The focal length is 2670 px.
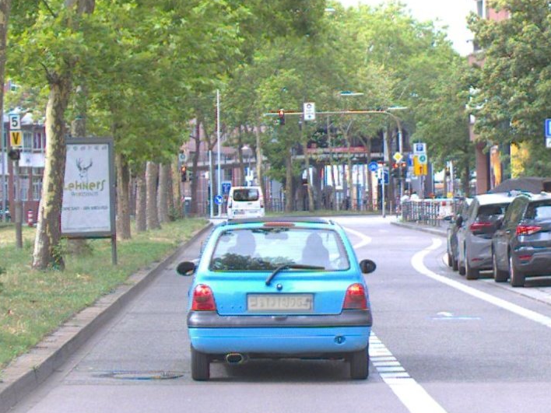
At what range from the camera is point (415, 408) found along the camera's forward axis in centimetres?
1973

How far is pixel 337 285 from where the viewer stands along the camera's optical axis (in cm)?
2215

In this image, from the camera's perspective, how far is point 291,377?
916 inches

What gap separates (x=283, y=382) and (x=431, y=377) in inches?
50.9

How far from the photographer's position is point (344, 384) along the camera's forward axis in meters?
22.2

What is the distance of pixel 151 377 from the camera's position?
2337cm

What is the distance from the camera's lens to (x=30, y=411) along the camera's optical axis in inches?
764

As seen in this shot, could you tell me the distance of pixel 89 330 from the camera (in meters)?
28.6

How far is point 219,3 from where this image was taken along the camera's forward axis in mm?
66999

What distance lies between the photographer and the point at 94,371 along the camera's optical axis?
24.1m

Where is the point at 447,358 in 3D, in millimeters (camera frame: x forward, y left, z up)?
(25441, -1647, -1440)

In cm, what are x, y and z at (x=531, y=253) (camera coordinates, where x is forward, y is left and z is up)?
(4376, -420, -77)

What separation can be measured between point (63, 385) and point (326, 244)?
249cm

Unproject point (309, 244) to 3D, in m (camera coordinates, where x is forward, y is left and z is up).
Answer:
(22.18, -0.28, -0.32)
